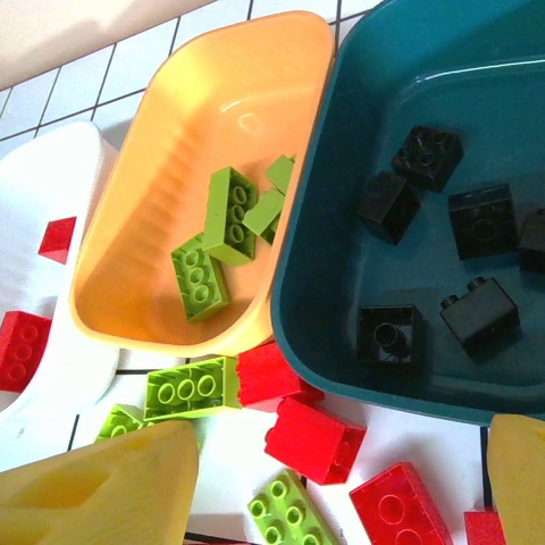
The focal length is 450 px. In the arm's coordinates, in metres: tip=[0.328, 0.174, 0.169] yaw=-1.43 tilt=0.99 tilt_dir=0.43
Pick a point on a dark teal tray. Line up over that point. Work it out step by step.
Dark teal tray: at (535, 102)
Going straight down, the gripper lands at: (466, 473)
Offset right in the image: about 0.075 m
Offset up in the image: about 0.208 m
Image right, in the arm's axes = (cos(yaw), sin(yaw)) = (cos(-1.43), sin(-1.43)) = (0.140, -0.990)
Image up, in the arm's axes = (-sin(yaw), cos(yaw)) = (0.990, 0.140)
Move = offset right * image right + offset up * image up = 0.075 * (0.140, -0.990) + 0.208 * (0.990, 0.140) = (0.216, -0.045) m
Goal = tip + move = (0.328, 0.174) + (0.216, -0.045) = (0.544, 0.129) m
Length of the move = sqrt(0.216^2 + (-0.045)^2) = 0.221 m
Lined up before the move (within 0.02 m)? 0.221 >= 0.02, so no
